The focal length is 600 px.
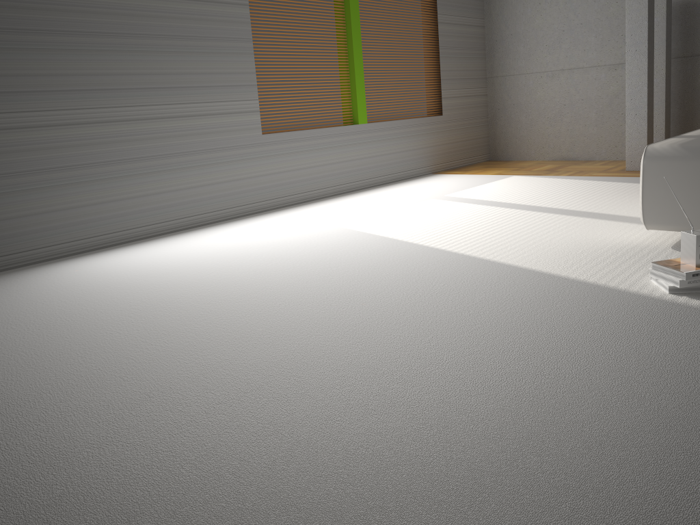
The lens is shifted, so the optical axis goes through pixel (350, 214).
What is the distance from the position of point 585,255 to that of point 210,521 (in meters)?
2.38

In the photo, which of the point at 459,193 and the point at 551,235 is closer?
the point at 551,235

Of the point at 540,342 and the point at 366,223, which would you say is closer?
the point at 540,342

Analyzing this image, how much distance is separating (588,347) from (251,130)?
146 inches

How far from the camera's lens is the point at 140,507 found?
51.9 inches

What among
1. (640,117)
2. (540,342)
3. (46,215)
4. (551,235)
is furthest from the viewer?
(640,117)

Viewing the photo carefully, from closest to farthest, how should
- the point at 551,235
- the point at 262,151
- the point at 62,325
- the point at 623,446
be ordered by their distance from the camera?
the point at 623,446
the point at 62,325
the point at 551,235
the point at 262,151

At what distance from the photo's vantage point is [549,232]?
362 centimetres

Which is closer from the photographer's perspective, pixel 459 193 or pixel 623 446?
pixel 623 446

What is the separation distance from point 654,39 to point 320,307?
5.36m

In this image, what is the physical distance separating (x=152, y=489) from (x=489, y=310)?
1432 mm

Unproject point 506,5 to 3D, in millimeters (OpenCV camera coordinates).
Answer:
(1960, -2615, 7584)

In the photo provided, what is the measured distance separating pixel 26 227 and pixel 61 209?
0.24 meters

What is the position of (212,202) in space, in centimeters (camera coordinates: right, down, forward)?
(-110, -9, 486)

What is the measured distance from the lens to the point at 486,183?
5.95 meters

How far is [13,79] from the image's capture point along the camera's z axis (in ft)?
12.2

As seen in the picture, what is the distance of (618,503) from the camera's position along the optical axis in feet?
3.98

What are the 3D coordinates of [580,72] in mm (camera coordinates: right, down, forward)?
(2711, -1666, 7122)

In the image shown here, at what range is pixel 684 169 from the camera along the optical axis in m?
2.95

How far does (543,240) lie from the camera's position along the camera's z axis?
11.3 ft

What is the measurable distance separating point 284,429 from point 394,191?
4.40 meters

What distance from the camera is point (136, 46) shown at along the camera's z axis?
14.1 ft

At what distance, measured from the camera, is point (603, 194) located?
4800mm
